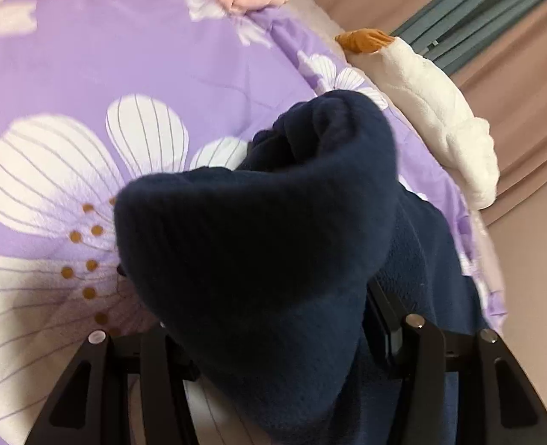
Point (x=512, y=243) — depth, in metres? approx. 0.929m
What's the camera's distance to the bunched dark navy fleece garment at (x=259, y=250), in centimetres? approx. 5.2cm
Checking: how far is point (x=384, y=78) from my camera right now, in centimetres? approx. 48.9cm
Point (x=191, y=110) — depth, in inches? approx. 8.9in
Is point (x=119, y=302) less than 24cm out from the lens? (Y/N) Y
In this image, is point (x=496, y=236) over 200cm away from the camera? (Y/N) N
